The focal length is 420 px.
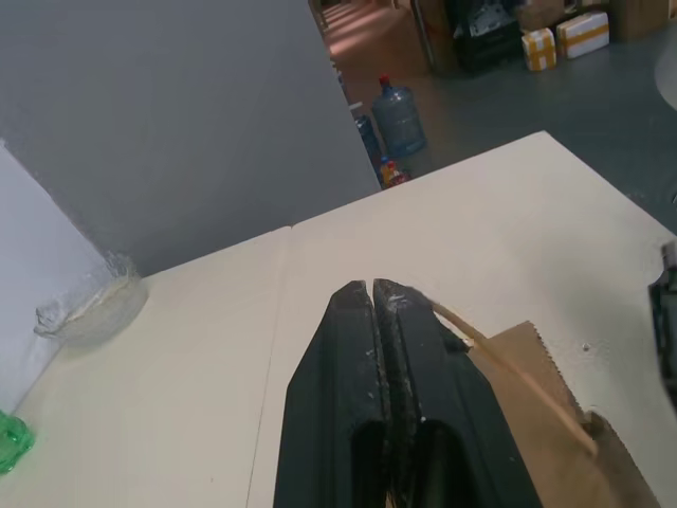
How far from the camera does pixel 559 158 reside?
516 mm

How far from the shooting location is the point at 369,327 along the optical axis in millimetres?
75

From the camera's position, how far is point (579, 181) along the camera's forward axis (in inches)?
18.37

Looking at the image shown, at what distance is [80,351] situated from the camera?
62.2cm

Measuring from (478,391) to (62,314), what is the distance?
76.1cm

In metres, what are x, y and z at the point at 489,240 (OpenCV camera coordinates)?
(0.164, -0.017, 0.452)

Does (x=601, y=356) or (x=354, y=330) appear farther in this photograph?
(x=601, y=356)

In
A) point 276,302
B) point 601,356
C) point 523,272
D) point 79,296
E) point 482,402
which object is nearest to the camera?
point 482,402

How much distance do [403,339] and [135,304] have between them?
663 mm

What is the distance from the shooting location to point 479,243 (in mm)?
454

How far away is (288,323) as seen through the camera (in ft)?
1.578

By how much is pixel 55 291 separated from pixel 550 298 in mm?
727

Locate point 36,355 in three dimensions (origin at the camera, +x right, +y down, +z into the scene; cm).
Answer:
(-45.2, 14.7, 61.6)

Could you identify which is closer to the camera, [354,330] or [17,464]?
[354,330]

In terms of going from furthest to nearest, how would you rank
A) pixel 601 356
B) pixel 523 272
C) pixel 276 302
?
pixel 276 302
pixel 523 272
pixel 601 356

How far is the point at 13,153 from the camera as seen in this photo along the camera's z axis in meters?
0.682

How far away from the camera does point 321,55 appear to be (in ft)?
2.201

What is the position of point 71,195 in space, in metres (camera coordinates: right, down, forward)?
(-0.473, -0.109, 0.732)

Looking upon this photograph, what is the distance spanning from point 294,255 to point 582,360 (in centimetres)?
38.9

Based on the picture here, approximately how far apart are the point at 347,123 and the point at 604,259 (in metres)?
0.488

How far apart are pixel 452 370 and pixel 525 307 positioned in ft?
1.090

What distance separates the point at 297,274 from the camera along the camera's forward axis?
1.823ft

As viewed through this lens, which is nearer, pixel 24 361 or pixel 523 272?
pixel 523 272
